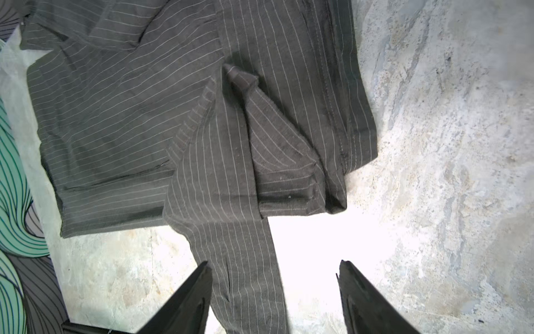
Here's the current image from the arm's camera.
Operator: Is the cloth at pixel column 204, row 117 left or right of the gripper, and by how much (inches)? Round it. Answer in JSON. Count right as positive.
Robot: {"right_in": -4}
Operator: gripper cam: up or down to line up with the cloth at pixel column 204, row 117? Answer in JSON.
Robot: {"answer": "up"}
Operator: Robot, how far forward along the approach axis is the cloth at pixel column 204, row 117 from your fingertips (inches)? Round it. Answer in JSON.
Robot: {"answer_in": 8}
